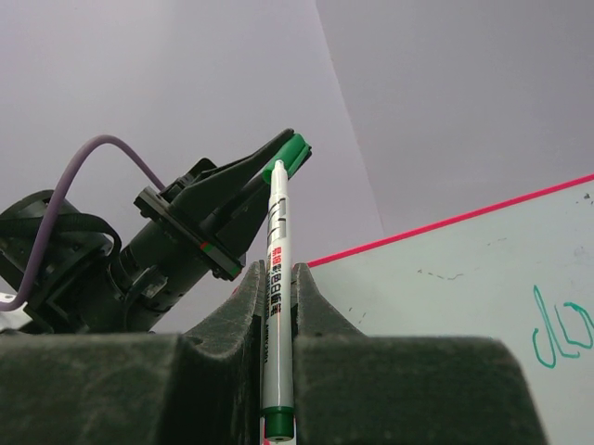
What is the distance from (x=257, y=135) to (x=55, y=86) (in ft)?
1.23

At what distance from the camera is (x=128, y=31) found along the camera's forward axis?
2.195ft

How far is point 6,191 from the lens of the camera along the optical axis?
60.3 centimetres

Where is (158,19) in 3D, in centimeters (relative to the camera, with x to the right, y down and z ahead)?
(-27.1, -39.5, 68.8)

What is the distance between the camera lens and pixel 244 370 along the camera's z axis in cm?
7.2

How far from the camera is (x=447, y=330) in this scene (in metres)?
0.33

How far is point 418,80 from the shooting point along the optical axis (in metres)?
0.69

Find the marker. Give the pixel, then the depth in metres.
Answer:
[276,217], 0.157 metres

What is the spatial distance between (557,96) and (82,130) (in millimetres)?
760

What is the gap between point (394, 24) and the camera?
0.68 metres

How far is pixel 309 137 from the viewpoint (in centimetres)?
84.4

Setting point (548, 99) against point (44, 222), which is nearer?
point (44, 222)

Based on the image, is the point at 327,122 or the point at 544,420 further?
the point at 327,122

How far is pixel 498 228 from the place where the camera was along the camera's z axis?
0.35 metres

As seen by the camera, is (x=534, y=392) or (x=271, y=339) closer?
(x=271, y=339)

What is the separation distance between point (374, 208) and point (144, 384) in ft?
3.04

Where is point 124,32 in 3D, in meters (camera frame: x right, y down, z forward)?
(-0.325, -0.357, 0.666)

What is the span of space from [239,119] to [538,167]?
0.56 m
